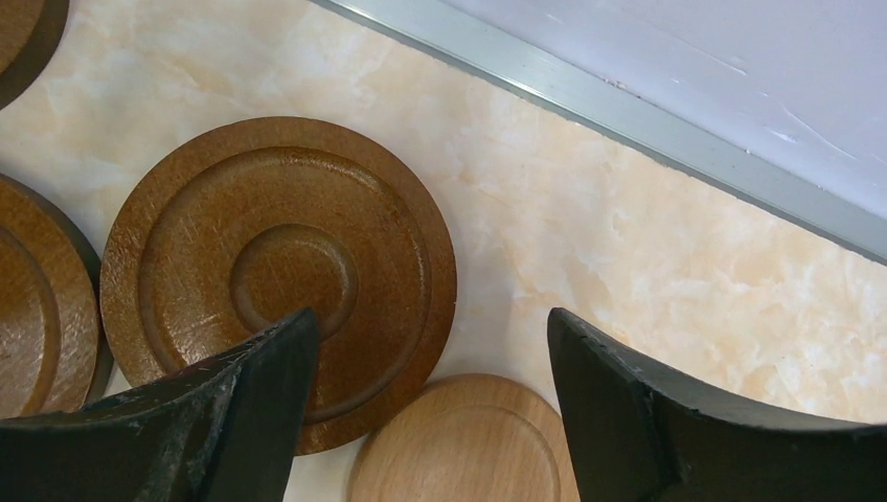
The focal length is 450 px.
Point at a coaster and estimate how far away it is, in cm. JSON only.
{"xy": [281, 220], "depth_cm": 15.0}
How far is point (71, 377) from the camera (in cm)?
13.0
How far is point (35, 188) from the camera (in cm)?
13.7
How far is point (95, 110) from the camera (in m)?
0.142
